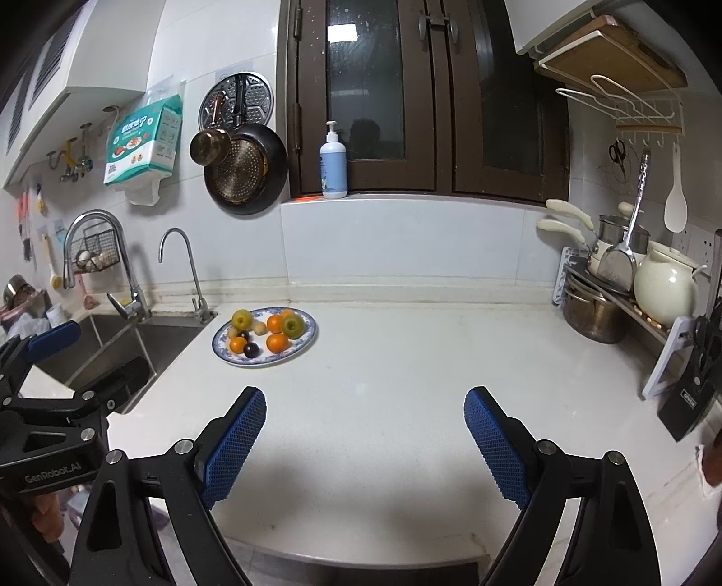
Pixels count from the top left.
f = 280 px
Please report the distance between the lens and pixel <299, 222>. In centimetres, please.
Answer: 62
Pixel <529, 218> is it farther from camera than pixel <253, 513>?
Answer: Yes.
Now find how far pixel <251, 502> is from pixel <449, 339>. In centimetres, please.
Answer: 44
